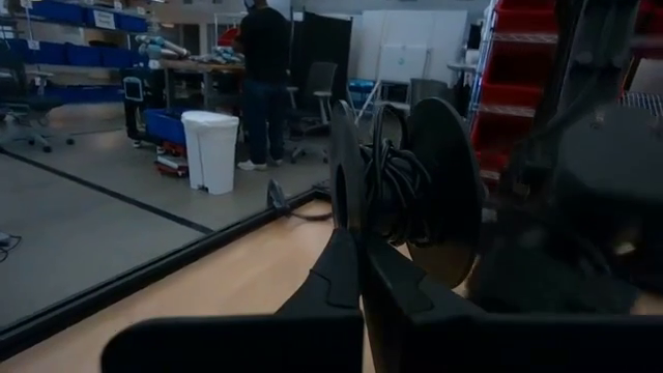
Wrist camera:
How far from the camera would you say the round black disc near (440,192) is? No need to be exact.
around 12 cm
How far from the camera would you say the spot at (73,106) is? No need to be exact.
around 431 cm
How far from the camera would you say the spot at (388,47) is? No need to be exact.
around 476 cm
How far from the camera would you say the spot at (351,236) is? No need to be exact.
around 10 cm
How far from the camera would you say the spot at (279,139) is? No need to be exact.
around 336 cm
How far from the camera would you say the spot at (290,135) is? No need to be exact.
around 400 cm
